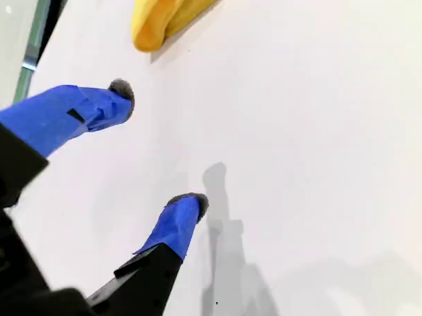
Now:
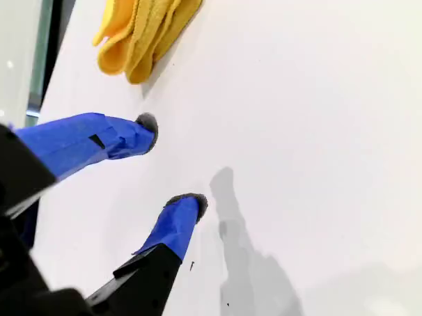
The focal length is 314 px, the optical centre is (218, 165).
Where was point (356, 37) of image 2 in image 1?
[412, 82]
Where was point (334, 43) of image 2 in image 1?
[387, 82]
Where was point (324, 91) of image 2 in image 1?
[367, 129]
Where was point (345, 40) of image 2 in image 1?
[400, 81]
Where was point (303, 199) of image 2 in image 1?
[326, 231]
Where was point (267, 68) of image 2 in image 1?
[309, 90]
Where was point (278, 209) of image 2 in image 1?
[297, 234]
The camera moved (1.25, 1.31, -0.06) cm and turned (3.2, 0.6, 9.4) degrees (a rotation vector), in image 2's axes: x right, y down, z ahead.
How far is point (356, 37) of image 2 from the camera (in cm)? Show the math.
Match in image 1: (412, 82)
Lens distortion: small
With the camera's turn undone = (412, 82) rotated by (-3.2, -0.6, -9.4) degrees = (390, 71)
Shift in x = 390 − 356 = 34 px
Pixels from centre = 390 − 218 = 172 px
Depth = (focal length × move right − pixels from centre × move ahead) ÷ shift = (314 × 1.25 − 172 × (-0.06)) ÷ 34 = (392.5 − (-10.32)) ÷ 34 = 402.82 ÷ 34 = 11.8 cm
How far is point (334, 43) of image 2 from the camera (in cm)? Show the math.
Match in image 1: (387, 82)
Lens distortion: small
With the camera's turn undone = (387, 82) rotated by (-3.2, -0.6, -9.4) degrees = (366, 75)
Shift in x = 366 − 334 = 32 px
Pixels from centre = 366 − 218 = 148 px
Depth = (focal length × move right − pixels from centre × move ahead) ÷ shift = (314 × 1.25 − 148 × (-0.06)) ÷ 32 = (392.5 − (-8.88)) ÷ 32 = 401.38 ÷ 32 = 12.5 cm
